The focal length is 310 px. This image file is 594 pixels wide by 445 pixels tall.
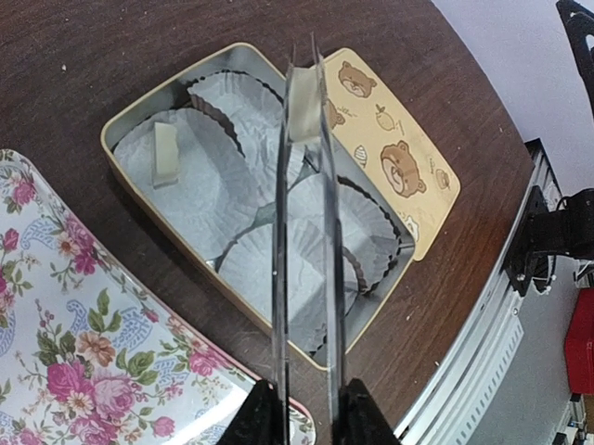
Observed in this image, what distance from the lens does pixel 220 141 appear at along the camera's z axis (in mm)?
186

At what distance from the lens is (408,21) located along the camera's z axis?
1.129ft

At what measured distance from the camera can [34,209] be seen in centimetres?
14.5

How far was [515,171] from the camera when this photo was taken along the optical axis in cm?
40.4

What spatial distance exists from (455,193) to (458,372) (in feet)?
0.63

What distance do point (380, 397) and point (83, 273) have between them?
0.819 feet

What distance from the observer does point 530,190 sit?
422 mm

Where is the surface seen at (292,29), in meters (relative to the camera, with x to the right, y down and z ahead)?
(-0.012, -0.193, 0.257)

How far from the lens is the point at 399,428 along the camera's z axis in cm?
24.7

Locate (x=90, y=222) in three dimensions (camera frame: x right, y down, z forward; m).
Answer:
(-0.136, -0.006, 0.167)

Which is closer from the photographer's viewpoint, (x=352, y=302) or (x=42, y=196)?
(x=42, y=196)

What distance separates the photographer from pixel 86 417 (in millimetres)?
139

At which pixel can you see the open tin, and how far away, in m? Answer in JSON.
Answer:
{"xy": [125, 125], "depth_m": 0.154}

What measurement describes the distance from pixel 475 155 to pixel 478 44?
0.23 m

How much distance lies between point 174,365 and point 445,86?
41.8cm

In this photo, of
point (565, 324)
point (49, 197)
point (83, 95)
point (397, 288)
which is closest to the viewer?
point (49, 197)

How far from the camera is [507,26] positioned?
1.207ft

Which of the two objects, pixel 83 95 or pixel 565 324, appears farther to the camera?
pixel 565 324

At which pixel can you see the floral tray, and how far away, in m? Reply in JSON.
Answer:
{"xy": [75, 344], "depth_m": 0.146}
